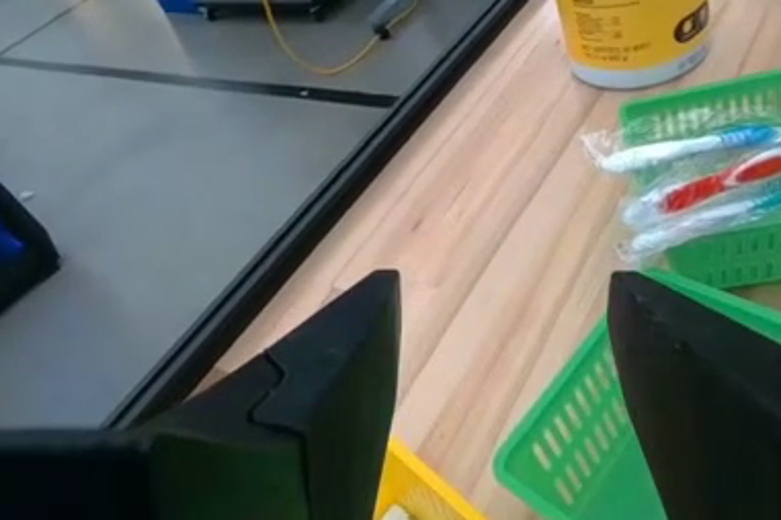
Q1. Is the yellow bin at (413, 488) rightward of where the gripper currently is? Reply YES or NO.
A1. NO.

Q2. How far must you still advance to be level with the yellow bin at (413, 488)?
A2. 11.0 cm.

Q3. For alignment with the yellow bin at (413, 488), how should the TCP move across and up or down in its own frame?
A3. Left by 2.5 cm / down by 14.6 cm.

